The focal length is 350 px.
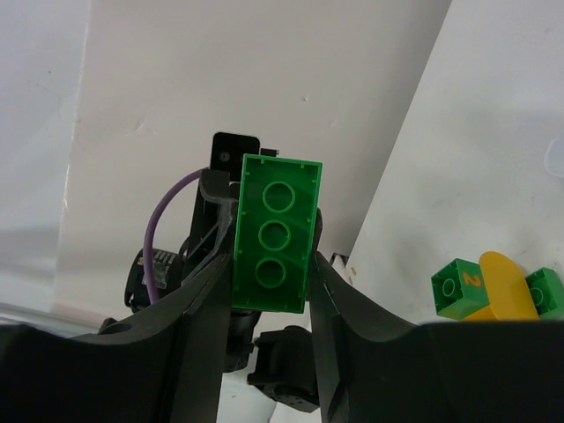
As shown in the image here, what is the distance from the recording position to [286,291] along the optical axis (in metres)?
0.134

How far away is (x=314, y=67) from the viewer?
1.996ft

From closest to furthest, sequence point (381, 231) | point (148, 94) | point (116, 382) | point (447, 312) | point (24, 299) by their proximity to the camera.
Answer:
1. point (116, 382)
2. point (447, 312)
3. point (381, 231)
4. point (148, 94)
5. point (24, 299)

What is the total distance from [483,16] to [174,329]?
520 millimetres

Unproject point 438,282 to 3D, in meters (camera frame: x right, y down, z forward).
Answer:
(0.117, 0.052, 0.263)

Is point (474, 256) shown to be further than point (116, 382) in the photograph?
Yes

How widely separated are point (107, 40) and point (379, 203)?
529 millimetres

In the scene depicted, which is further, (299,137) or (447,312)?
(299,137)

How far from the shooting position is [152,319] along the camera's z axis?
7.9cm

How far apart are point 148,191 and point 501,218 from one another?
0.574m

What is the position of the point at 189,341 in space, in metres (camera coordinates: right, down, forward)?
(-0.021, 0.028, 0.076)

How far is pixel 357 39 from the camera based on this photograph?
598mm

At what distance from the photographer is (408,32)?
0.599 m

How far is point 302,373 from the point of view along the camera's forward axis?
1.313ft

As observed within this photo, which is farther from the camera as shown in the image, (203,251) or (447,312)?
(447,312)

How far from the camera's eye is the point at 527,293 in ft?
0.795

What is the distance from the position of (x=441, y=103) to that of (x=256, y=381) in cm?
42.9

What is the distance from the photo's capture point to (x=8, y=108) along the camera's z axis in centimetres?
64.1

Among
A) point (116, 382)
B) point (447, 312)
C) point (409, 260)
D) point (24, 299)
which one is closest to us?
point (116, 382)

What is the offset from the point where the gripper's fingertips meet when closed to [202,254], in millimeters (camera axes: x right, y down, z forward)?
(-47, 6, 72)

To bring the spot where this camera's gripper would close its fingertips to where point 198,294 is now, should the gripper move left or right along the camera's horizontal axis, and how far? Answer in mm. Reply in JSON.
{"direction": "left", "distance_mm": 18}

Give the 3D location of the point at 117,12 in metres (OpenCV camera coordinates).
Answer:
(-0.270, -0.327, 0.559)

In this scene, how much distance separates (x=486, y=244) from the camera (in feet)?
1.039

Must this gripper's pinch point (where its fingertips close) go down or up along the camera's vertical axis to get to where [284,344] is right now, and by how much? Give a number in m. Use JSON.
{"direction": "down", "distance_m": 0.139}

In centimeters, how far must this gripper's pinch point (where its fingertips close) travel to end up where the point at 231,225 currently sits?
2.9

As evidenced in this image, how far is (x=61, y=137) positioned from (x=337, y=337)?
76.0cm

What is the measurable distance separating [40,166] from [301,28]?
22.19 inches
